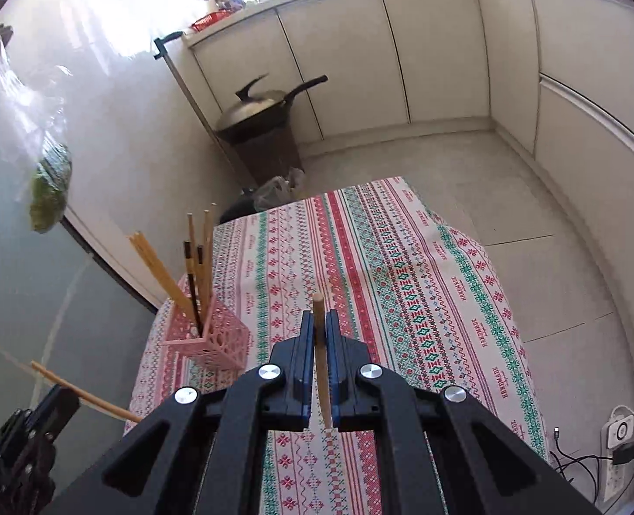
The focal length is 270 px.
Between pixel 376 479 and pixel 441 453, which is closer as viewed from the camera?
pixel 441 453

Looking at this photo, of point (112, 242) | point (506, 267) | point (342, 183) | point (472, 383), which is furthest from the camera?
point (342, 183)

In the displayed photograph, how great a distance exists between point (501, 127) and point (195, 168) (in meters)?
1.296

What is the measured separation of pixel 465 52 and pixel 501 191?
0.608 metres

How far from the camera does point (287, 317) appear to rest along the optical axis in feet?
1.276

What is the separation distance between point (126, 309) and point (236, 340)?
11.83 inches

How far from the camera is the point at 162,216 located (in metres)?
0.707

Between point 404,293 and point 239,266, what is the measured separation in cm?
29.7

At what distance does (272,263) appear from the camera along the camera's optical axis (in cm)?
46.0

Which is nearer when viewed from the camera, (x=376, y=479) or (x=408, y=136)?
(x=376, y=479)

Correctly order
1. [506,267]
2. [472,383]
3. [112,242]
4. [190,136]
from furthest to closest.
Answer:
[190,136]
[506,267]
[112,242]
[472,383]

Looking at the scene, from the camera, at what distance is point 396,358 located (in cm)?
29.9

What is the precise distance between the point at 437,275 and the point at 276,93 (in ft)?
2.764

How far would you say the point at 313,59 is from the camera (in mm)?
856

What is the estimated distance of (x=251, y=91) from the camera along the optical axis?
0.893 meters

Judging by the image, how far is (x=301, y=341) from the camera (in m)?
0.097

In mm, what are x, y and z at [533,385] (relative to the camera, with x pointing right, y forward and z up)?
(253, 212, -152)

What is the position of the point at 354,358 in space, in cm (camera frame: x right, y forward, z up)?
(1.3, 9.0, -3.6)

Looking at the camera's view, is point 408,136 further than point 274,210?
Yes

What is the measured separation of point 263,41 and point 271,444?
1216 mm

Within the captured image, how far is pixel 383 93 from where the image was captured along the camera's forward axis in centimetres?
94.7

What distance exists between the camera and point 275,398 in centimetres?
7.1

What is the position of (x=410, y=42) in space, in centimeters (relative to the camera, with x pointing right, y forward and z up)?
(36.2, 75.1, 83.5)
